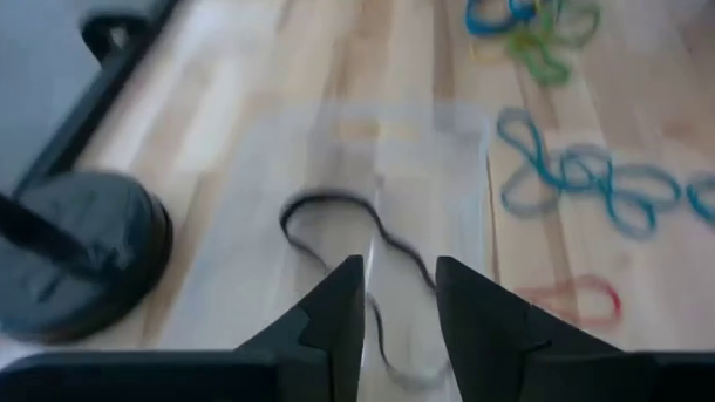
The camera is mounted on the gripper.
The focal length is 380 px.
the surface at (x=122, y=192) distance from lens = 28 cm
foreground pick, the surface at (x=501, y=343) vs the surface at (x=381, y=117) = the surface at (x=501, y=343)
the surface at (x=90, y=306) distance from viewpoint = 24 cm
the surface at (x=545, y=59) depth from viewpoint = 34 cm
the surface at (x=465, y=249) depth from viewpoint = 25 cm
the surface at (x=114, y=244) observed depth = 25 cm
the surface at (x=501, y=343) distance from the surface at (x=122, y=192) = 29 cm
